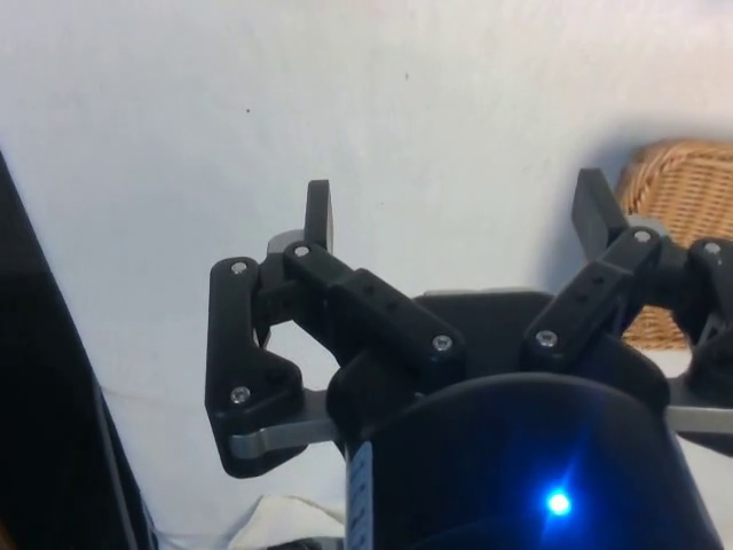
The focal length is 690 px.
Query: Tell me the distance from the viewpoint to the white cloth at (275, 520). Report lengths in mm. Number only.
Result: 848
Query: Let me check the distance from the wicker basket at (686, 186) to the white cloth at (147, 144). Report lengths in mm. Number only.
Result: 412
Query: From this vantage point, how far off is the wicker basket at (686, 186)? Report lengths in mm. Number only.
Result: 549
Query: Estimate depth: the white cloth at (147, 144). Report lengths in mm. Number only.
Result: 508
